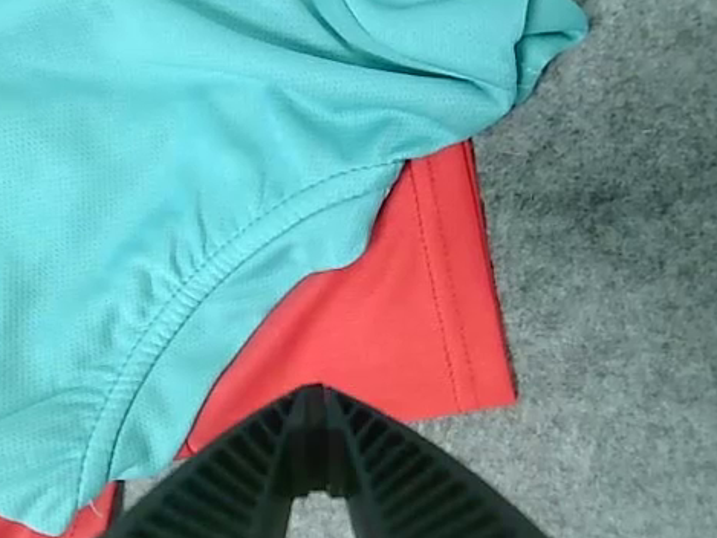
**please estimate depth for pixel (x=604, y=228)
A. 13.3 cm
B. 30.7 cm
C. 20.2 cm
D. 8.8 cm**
C.

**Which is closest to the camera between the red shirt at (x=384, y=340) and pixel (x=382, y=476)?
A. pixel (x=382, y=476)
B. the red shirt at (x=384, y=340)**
A.

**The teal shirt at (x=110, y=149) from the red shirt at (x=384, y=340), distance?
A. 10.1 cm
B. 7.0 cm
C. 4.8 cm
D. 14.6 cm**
A.

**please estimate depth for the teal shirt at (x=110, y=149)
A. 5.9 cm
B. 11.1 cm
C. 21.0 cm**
C.

